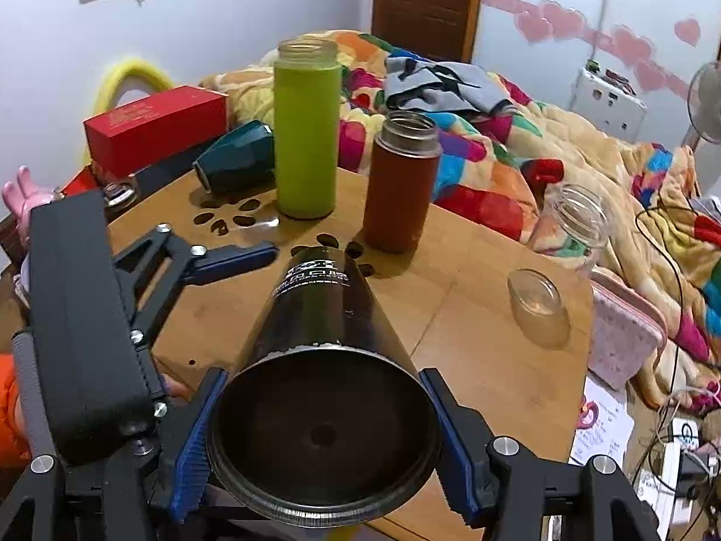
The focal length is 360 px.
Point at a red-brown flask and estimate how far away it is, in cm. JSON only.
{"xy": [400, 183], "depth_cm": 28.7}
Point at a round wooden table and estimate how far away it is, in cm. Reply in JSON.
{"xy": [472, 318], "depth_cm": 29.6}
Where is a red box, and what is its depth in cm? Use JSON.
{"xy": [153, 127], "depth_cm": 56.6}
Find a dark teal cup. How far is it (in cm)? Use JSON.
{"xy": [235, 162], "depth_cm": 37.3}
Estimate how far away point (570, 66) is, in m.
1.349
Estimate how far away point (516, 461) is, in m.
0.066
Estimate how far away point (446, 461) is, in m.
0.081
